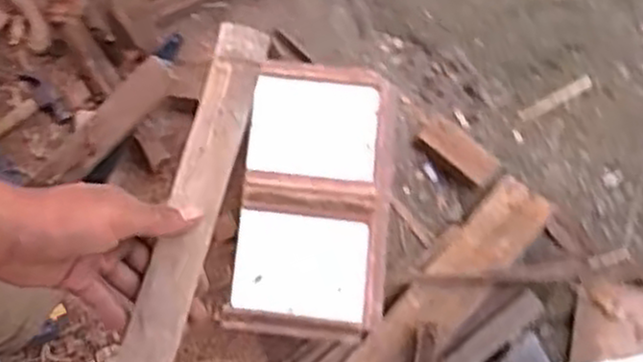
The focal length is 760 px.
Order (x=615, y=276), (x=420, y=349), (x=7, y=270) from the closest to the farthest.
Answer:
1. (x=7, y=270)
2. (x=420, y=349)
3. (x=615, y=276)

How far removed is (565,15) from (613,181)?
323mm

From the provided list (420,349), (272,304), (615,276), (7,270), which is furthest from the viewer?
(615,276)

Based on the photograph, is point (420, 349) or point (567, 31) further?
point (567, 31)

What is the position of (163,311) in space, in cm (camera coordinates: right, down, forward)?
(-10.3, 8.5, 49.4)

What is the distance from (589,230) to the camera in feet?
4.669

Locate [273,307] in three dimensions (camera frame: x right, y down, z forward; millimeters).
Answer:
(-64, 166, 1013)

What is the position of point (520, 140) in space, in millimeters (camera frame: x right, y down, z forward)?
(358, -75, 1441)

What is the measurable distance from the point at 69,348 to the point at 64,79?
473 millimetres

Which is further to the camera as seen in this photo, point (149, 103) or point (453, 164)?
point (453, 164)

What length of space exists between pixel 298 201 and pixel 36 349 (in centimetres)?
56.4

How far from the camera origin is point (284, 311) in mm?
1016

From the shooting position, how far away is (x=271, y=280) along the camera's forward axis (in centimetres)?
102.9

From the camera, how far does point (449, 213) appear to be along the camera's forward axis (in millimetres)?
1393

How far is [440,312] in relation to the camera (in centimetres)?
129.6

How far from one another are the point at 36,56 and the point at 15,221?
40.06 inches

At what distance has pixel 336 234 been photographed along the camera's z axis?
106.2 centimetres

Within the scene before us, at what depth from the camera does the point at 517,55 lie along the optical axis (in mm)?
1489

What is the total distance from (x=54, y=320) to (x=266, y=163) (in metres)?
0.454

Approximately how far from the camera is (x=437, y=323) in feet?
4.223

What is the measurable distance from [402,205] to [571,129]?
36.1cm

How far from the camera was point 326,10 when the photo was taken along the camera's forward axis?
1.453 metres
